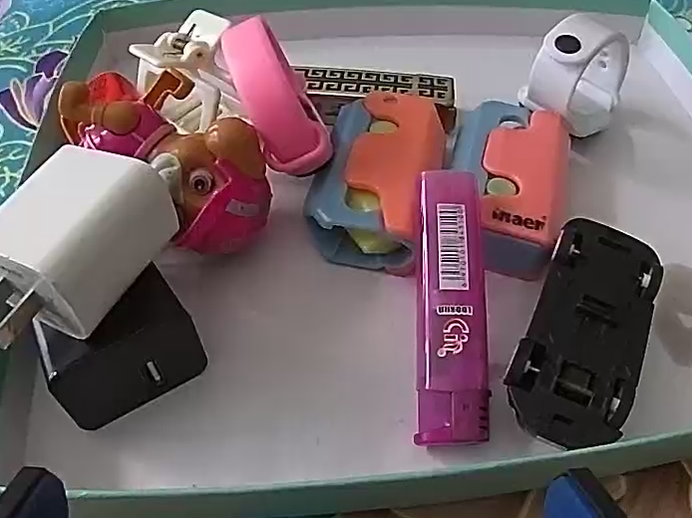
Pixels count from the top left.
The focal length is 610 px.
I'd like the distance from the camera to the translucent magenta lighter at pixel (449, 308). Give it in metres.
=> 0.164 m
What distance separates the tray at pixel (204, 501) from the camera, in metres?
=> 0.135 m
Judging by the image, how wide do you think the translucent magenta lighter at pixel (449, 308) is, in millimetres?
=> 19 mm
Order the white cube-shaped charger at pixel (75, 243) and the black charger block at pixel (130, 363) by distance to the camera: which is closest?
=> the white cube-shaped charger
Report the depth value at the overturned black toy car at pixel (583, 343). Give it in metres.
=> 0.152 m
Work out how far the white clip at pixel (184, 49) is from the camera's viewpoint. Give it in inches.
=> 8.2 in
